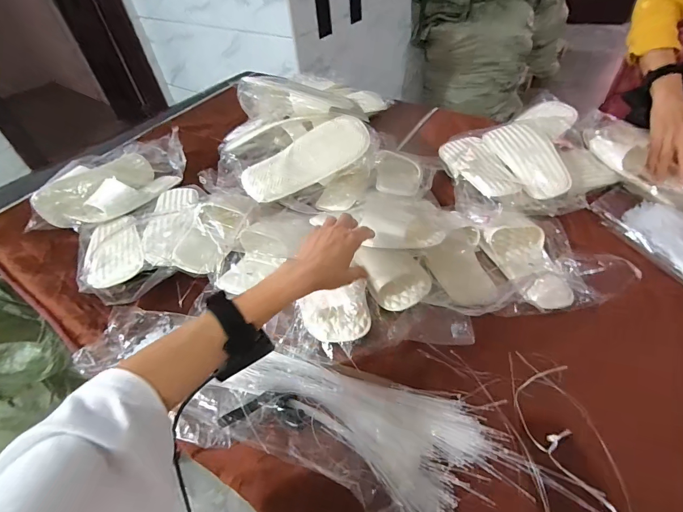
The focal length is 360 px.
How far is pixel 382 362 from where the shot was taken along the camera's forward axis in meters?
0.492

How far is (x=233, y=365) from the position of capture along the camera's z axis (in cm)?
39.5

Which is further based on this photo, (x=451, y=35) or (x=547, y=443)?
(x=451, y=35)

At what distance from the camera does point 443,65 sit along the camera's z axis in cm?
253.8

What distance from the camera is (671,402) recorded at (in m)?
0.435

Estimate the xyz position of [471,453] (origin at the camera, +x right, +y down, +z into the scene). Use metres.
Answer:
(0.147, 0.224, 0.408)

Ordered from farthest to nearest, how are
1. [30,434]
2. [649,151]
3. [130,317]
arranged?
1. [649,151]
2. [130,317]
3. [30,434]

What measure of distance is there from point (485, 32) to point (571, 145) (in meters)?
2.129

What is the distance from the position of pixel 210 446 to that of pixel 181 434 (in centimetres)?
4.5

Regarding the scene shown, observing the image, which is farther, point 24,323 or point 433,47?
point 433,47

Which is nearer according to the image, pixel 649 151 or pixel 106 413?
pixel 106 413

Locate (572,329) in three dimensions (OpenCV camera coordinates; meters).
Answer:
(0.345, 0.111, 0.539)

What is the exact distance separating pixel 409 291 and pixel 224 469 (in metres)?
0.347

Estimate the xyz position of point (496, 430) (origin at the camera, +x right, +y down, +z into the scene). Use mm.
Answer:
(184, 208, 429)

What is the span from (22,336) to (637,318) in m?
1.573

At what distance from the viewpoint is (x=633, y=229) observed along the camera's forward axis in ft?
2.039

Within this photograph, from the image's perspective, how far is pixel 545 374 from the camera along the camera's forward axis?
0.466 meters

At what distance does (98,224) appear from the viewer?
713 millimetres

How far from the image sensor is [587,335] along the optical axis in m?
0.524

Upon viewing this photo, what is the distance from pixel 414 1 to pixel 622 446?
2696 mm

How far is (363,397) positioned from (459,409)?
0.121 meters

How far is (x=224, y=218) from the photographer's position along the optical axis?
26.97 inches

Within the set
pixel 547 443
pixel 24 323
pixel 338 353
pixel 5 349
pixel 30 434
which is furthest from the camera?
pixel 24 323
